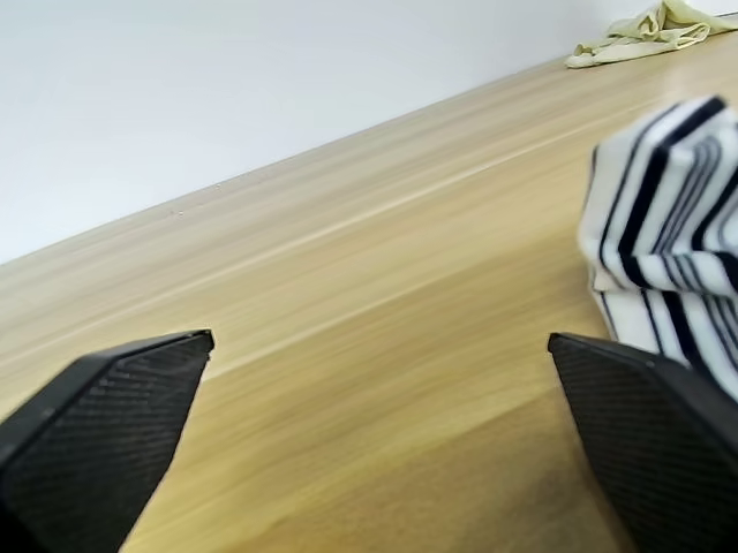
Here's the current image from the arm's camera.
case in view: Nope.
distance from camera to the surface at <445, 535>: 8.6 cm.
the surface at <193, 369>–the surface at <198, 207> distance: 44.5 cm.
